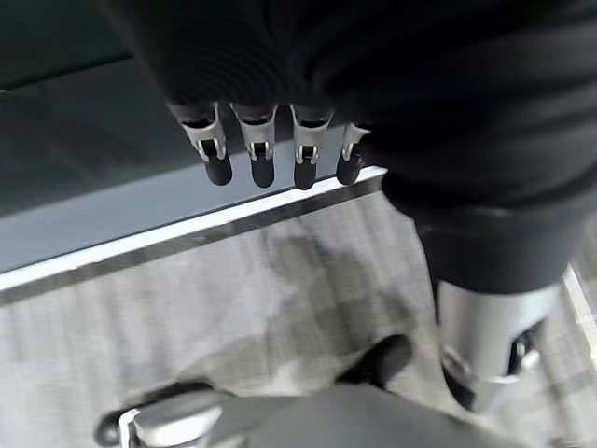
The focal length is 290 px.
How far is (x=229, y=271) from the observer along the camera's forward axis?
59.6 cm

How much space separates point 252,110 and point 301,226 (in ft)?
1.613

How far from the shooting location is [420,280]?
61.6 cm

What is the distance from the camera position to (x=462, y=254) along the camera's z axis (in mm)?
70

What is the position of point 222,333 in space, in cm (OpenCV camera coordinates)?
(-16.3, 18.3, 57.3)

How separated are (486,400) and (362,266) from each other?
0.499 metres

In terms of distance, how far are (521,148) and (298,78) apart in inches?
1.95

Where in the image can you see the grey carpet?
(186, 308)

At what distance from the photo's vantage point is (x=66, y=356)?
551 millimetres

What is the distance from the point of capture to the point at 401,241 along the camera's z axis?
63.0cm

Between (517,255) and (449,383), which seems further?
(449,383)

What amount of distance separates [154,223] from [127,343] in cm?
27.2

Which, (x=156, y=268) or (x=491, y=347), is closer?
(x=491, y=347)

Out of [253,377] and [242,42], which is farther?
[253,377]

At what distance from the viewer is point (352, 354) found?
0.582 m

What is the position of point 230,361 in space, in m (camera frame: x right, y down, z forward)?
(-0.144, 0.235, 0.565)

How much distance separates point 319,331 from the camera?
58.5 cm

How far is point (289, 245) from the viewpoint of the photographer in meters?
0.613
